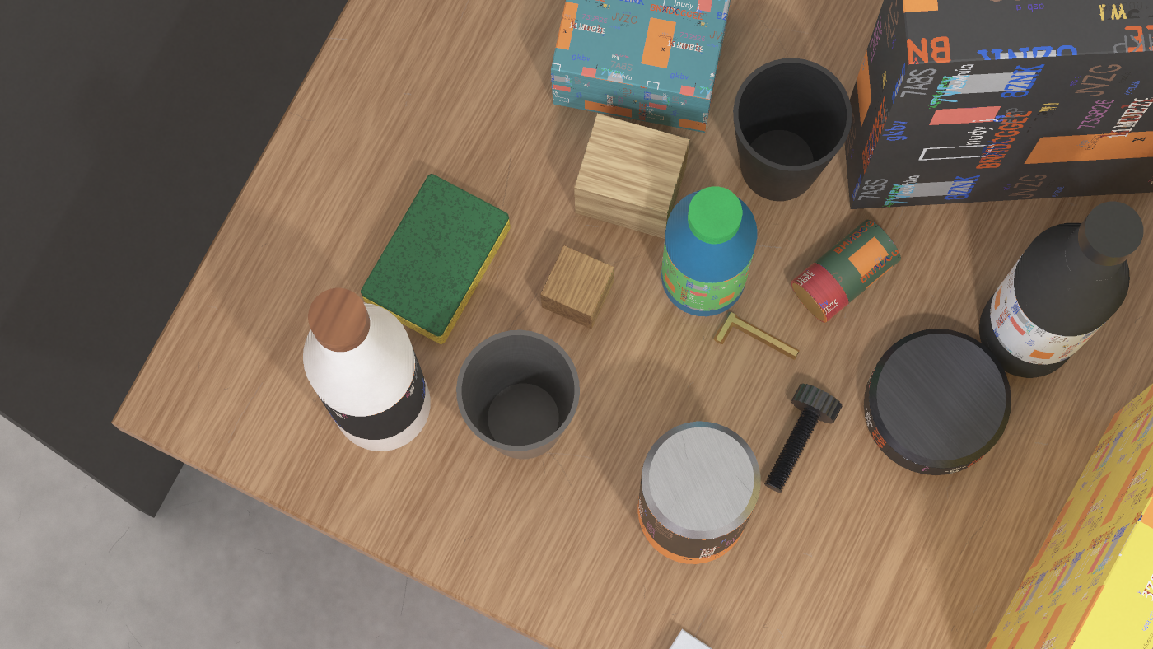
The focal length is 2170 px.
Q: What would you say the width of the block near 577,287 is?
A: ~4cm
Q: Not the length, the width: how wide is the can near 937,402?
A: ~9cm
